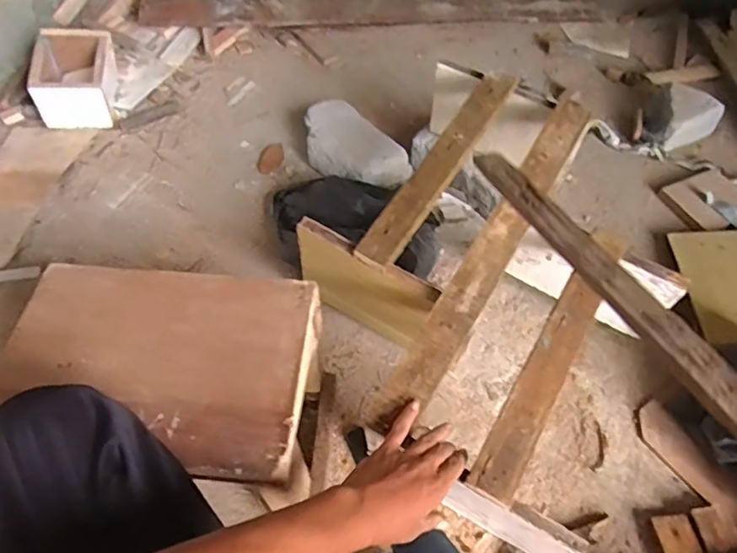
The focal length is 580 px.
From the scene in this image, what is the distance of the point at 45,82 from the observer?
3.596 ft

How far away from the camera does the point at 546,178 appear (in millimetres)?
770

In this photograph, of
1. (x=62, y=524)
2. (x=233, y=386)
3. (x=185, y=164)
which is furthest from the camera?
(x=185, y=164)

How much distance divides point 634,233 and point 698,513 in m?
0.460

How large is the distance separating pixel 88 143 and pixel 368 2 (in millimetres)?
717

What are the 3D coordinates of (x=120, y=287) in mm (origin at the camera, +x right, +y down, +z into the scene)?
(-286, 13, 664)

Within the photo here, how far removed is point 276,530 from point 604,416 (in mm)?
534

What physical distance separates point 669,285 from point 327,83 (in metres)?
0.803

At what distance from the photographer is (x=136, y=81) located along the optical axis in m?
1.214

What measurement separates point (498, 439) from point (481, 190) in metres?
0.507

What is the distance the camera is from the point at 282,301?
642 mm

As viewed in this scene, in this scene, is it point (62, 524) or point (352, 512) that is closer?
point (62, 524)

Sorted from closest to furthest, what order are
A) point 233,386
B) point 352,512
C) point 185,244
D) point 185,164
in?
point 352,512, point 233,386, point 185,244, point 185,164

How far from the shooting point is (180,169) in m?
1.072

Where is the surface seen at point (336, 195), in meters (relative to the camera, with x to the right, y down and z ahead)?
(-0.055, -0.137, 0.975)

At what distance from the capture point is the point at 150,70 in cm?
124.9

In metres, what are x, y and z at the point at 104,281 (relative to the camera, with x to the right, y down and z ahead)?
(-0.306, 0.006, 0.668)

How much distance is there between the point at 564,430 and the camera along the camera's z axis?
0.784 meters

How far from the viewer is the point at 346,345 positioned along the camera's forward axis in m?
0.849

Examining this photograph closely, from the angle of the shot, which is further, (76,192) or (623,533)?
(76,192)

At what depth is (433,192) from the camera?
2.478 feet

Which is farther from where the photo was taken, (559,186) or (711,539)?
(559,186)

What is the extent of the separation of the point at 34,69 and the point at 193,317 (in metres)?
0.757
